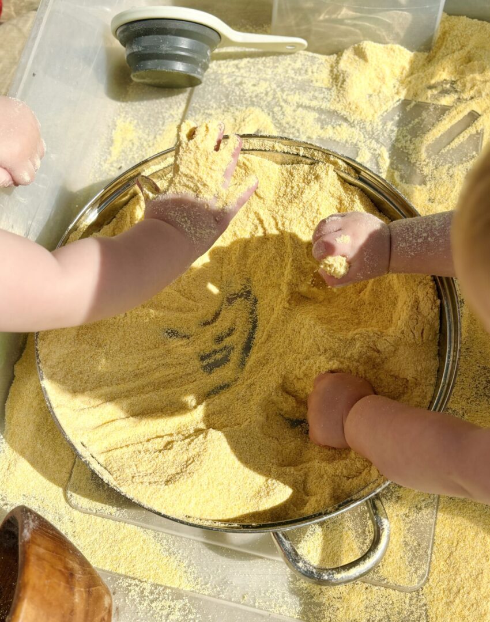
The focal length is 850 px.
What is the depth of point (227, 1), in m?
0.786
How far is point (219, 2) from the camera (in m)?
0.788
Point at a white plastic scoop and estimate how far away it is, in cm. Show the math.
Position in the image: (181, 44)
Endpoints: (115, 36), (305, 44)
Size in the image = √((305 - 115)² + (44 - 36)²) = 190 px
True size ≈ 16.4 cm
Depth = focal length × true size / size in the image = 850 × 16.4 / 190 = 73.4 cm
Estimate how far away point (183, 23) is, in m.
0.712
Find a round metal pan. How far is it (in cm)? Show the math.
Position in the image: (445, 340)
Endpoints: (225, 137), (355, 579)
Size in the image = √((355 - 225)² + (579 - 137)²) = 461 px
True size ≈ 35.1 cm
Depth = focal length × true size / size in the image = 850 × 35.1 / 461 = 64.7 cm
